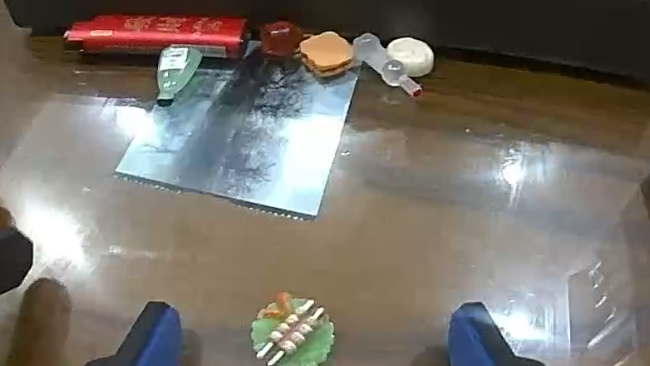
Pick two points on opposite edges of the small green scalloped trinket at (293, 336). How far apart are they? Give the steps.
Actual span ≈ 2.2 cm
Edge pixels: (251, 325), (334, 347)
Span in pixels = √((334 − 251)² + (347 − 325)²) = 86 px
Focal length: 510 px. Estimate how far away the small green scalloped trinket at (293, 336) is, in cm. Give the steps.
Depth = focal length × actual span / span in pixels = 510 × 2.2 / 86 = 13.0 cm
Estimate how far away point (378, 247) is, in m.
0.147
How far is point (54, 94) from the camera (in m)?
0.189
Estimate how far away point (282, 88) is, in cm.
18.8
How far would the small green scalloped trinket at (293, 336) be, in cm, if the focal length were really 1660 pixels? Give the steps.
Depth = focal length × actual span / span in pixels = 1660 × 2.2 / 86 = 42.5 cm
